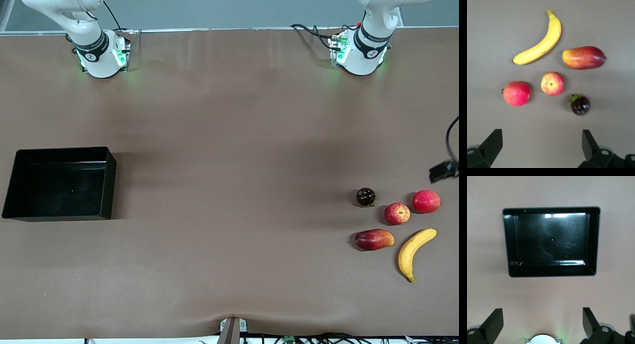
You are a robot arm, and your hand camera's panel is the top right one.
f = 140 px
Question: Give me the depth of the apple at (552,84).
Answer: 37.9cm

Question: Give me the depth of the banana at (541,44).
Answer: 39.2cm

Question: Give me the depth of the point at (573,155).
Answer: 47.6cm

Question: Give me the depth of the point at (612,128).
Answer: 45.4cm

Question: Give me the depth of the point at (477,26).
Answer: 43.1cm

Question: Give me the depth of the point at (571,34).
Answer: 41.9cm

